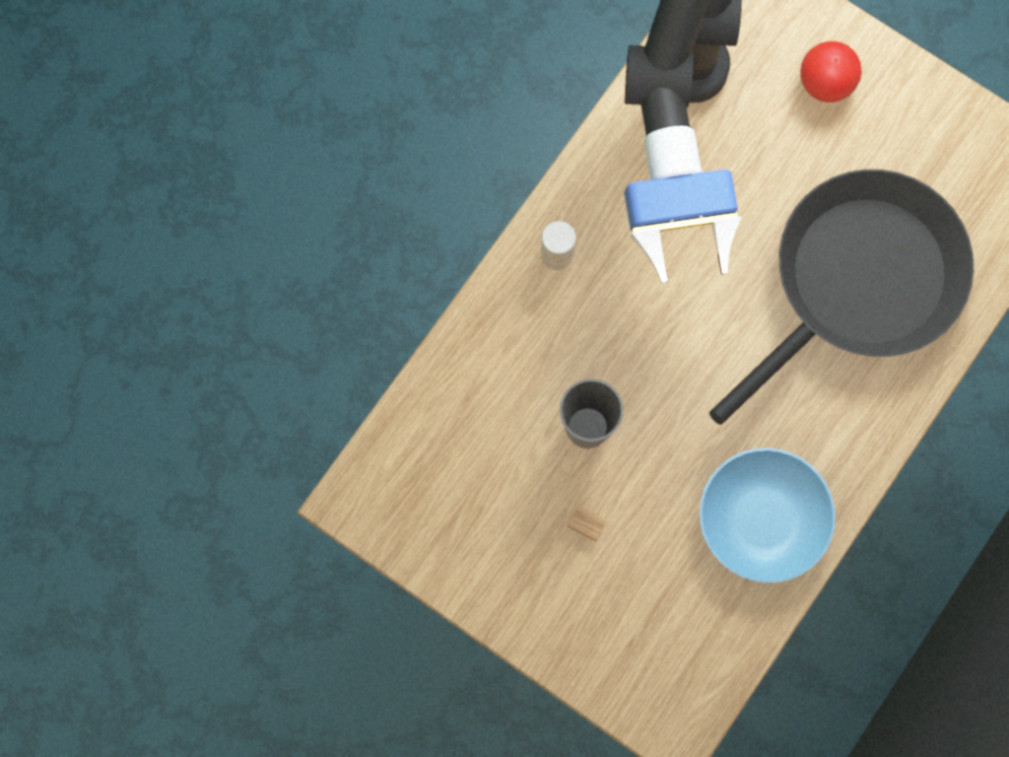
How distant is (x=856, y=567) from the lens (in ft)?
9.269

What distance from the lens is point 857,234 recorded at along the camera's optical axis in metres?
2.237

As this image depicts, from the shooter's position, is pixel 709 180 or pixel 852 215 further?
pixel 852 215

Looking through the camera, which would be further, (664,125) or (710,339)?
(710,339)

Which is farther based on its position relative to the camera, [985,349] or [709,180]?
[985,349]

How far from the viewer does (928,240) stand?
2.235 meters

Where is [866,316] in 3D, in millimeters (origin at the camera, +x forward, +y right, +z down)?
(2214, 450, -76)

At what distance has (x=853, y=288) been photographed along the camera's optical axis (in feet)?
7.291

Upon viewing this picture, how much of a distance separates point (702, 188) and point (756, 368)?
238mm

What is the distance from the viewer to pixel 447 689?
2.787 meters

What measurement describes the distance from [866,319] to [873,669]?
79.3 centimetres

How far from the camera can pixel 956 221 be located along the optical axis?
86.66 inches

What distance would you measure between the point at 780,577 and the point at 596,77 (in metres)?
1.166

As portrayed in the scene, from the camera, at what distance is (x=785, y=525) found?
7.085 feet

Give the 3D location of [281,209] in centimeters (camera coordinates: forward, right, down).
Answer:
(295.6, -37.0, -28.0)

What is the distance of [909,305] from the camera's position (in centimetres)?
221.7

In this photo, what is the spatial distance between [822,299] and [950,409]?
2.459 ft
